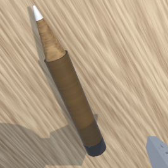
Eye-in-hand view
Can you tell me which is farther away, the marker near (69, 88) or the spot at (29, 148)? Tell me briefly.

The spot at (29, 148), I'd say.

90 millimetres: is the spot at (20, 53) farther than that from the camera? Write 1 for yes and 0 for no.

1

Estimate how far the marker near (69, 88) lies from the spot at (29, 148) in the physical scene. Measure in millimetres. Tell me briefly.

Best guess: 68 millimetres.

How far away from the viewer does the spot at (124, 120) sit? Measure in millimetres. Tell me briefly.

Maybe 186 millimetres.

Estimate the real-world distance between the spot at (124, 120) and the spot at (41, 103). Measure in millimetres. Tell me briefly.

Roughly 61 millimetres in a straight line.

